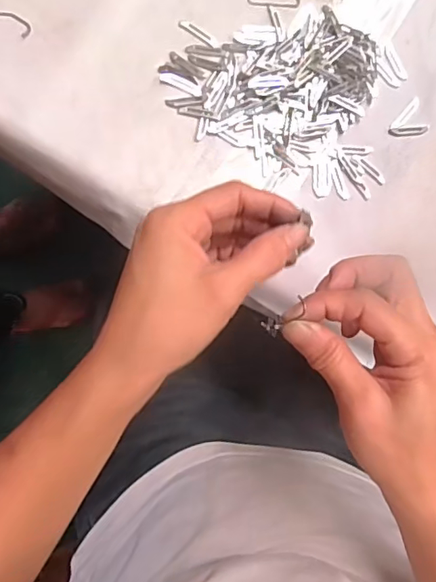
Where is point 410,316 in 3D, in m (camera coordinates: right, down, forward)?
(0.099, 0.013, 0.259)

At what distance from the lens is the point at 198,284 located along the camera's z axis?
24.0cm

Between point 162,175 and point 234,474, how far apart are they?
0.243 metres

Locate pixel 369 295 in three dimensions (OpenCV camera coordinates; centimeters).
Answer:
(7.5, 0.2, 25.0)

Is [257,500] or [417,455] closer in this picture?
[417,455]

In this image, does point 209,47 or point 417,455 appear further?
point 209,47

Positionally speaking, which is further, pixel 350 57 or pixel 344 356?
pixel 350 57

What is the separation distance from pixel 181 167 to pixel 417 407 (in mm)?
264

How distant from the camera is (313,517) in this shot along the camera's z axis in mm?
377

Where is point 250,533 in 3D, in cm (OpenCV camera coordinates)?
(2.4, 16.8, 36.8)

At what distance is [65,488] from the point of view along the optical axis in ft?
0.924

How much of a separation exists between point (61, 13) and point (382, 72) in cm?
26.3

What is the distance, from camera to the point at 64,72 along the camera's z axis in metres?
0.408

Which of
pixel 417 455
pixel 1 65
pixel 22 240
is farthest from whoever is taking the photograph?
pixel 22 240

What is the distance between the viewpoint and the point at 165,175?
0.416 m

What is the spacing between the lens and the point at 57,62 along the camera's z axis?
1.337 ft

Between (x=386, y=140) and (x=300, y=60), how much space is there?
0.318ft

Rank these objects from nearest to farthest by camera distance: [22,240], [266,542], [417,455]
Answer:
1. [417,455]
2. [266,542]
3. [22,240]

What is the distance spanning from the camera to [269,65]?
408mm

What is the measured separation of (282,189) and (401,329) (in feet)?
0.663

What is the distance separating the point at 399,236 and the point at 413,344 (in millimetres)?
200

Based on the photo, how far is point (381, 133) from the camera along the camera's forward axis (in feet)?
1.373

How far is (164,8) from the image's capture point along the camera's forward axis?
0.412m
